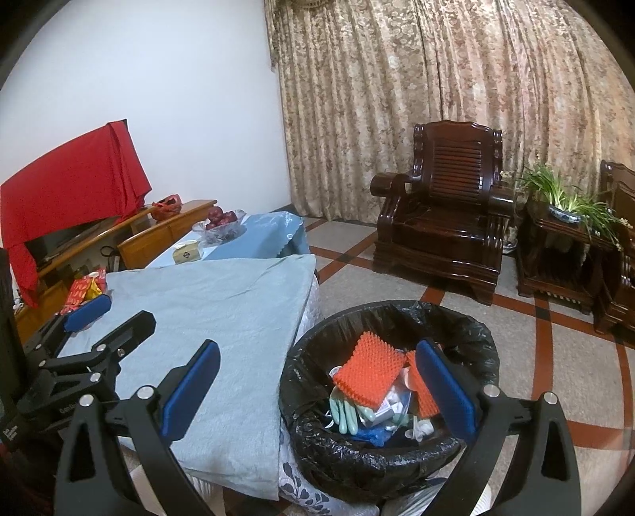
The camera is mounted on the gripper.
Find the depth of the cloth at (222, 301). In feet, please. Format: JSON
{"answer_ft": 2.0}
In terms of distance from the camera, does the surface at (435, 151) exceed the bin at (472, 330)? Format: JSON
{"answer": true}
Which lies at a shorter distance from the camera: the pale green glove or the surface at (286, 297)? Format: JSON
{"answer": "pale green glove"}
